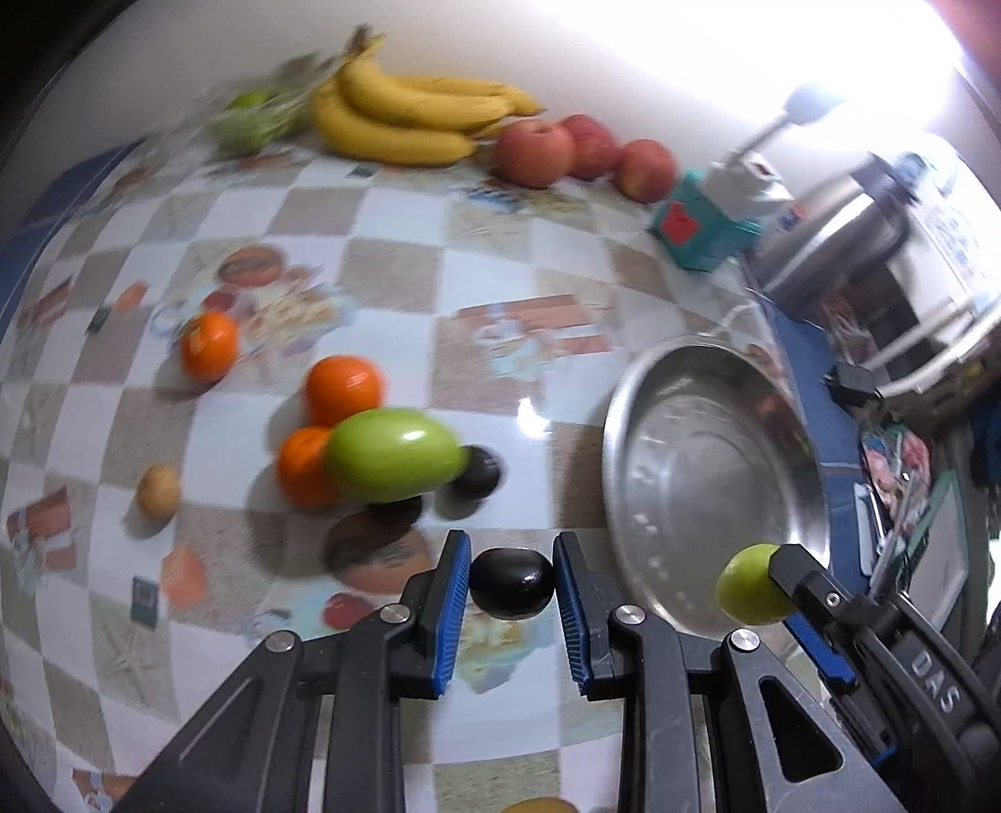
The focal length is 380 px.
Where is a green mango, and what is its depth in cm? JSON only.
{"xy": [383, 455], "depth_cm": 12.9}
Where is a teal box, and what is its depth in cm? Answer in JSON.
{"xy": [693, 229], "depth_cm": 29.3}
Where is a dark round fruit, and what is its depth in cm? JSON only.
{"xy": [512, 583], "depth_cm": 10.6}
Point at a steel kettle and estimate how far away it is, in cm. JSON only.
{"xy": [814, 261], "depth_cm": 32.0}
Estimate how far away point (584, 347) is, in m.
0.245
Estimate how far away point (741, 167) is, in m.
0.203
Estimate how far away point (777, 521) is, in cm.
25.3
